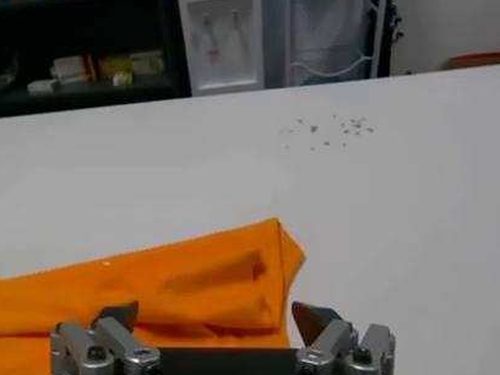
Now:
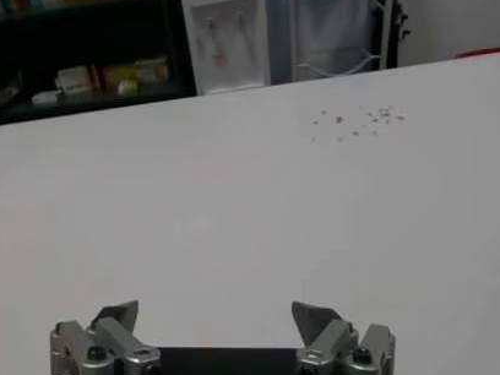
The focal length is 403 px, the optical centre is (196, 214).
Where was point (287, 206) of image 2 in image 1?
[255, 212]
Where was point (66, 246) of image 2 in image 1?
[50, 242]
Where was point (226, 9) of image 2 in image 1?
[221, 5]
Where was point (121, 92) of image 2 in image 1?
[116, 83]
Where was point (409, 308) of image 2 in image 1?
[351, 310]
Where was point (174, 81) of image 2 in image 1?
[169, 73]
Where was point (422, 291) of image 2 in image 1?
[364, 295]
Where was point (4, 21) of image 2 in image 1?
[0, 8]
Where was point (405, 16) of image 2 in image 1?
[398, 19]
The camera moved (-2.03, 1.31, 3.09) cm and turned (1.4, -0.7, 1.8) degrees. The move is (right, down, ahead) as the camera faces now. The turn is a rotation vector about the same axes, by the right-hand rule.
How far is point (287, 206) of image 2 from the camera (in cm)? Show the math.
Same point in image 1: (255, 212)
Lens distortion: small
Corrected for the turn = (255, 212) rotated by (-1.4, 0.7, -1.8) degrees = (260, 220)
Disparity in x = 260 - 287 = -27 px
Pixels from centre = 260 - 196 = 64 px
Depth = (focal length * move right - pixels from centre * move ahead) / disparity = (403 * (-2.03) - 64 * 3.09) / (-27) = (-818.09 - 197.76) / (-27) = -1015.85 / (-27) = 37.6 cm
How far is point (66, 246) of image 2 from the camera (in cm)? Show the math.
Same point in image 1: (50, 242)
Lens distortion: small
Corrected for the turn = (50, 242) rotated by (-1.4, 0.7, -1.8) degrees = (56, 256)
Disparity in x = 56 - 66 = -10 px
Pixels from centre = 56 - 196 = -140 px
Depth = (focal length * move right - pixels from centre * move ahead) / disparity = (403 * (-2.03) - (-140) * 3.09) / (-10) = (-818.09 - (-432.6)) / (-10) = -385.49 / (-10) = 38.5 cm
